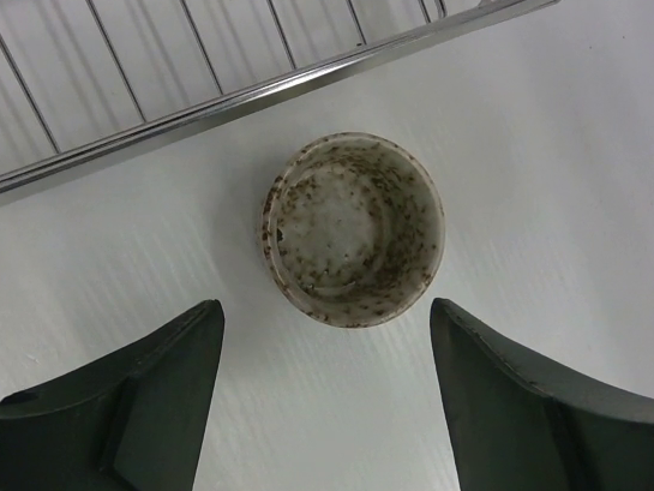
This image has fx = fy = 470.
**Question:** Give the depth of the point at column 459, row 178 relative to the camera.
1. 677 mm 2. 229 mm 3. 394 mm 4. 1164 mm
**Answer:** 2

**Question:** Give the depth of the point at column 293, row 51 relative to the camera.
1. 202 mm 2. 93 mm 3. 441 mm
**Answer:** 1

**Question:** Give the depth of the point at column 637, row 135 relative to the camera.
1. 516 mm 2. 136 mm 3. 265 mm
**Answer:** 3

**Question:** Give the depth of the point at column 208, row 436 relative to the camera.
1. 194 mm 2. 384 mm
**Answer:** 1

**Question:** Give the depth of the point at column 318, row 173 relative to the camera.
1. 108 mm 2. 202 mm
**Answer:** 2

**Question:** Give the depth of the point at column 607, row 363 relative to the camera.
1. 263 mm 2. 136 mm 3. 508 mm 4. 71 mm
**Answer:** 1

